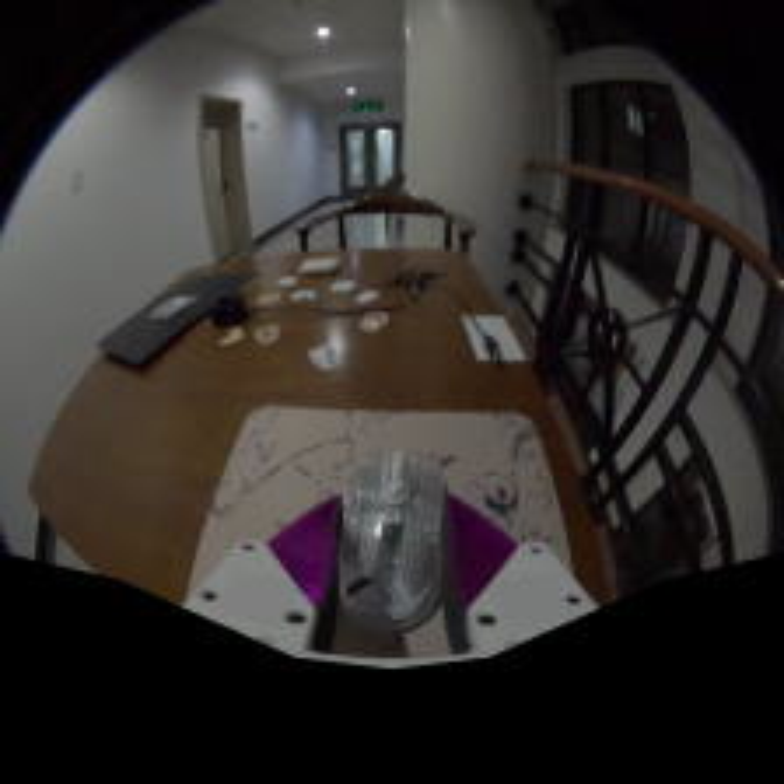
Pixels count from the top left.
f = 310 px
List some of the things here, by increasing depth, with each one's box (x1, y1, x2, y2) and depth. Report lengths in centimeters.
1. marble pattern mouse pad: [189, 406, 570, 592]; 23.0 cm
2. small sticker: [308, 346, 340, 371]; 33.4 cm
3. black cable: [434, 284, 504, 368]; 34.3 cm
4. small sticker: [256, 326, 280, 346]; 36.9 cm
5. black laptop: [98, 273, 259, 368]; 37.2 cm
6. small sticker: [220, 326, 245, 346]; 38.1 cm
7. white paper sheet: [462, 315, 525, 364]; 38.6 cm
8. black power adapter: [210, 294, 248, 329]; 39.1 cm
9. small sticker: [360, 312, 388, 332]; 39.7 cm
10. wooden chair: [294, 175, 476, 252]; 113.4 cm

